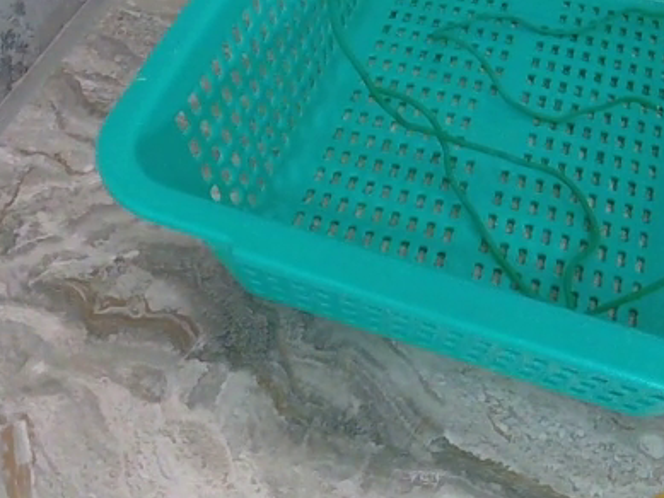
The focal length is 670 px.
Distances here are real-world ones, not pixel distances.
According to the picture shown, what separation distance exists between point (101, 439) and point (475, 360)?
160mm

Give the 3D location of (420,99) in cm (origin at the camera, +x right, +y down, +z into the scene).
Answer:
(4.9, -8.3, 38.2)

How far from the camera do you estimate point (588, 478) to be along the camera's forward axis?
0.270m

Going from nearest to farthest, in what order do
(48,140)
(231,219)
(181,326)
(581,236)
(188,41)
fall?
1. (231,219)
2. (188,41)
3. (181,326)
4. (581,236)
5. (48,140)

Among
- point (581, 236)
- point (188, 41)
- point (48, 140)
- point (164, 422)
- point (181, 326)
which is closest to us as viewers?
point (188, 41)

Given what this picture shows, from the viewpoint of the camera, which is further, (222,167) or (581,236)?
(581,236)

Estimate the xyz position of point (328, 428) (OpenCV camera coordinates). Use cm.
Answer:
(-0.2, 7.6, 27.9)

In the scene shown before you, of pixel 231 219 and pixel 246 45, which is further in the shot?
pixel 246 45

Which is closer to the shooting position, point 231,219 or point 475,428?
point 231,219

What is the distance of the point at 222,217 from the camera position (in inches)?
8.17

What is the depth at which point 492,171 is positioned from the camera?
35.3 centimetres

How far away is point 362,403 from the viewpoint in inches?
11.23

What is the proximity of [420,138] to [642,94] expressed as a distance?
0.131 m

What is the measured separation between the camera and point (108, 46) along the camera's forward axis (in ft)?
1.341

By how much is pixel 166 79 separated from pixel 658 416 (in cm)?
24.1

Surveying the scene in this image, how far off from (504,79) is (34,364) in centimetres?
29.3

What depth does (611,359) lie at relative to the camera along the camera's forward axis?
184 mm

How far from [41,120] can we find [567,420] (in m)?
0.314

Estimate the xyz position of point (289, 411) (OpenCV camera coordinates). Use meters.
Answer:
(-0.018, 0.069, 0.282)

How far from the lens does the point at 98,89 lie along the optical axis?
38.8 centimetres

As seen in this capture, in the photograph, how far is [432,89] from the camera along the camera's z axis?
0.386 metres

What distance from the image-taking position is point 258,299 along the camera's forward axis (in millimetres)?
312

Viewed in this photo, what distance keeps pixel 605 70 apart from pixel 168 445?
0.316 metres
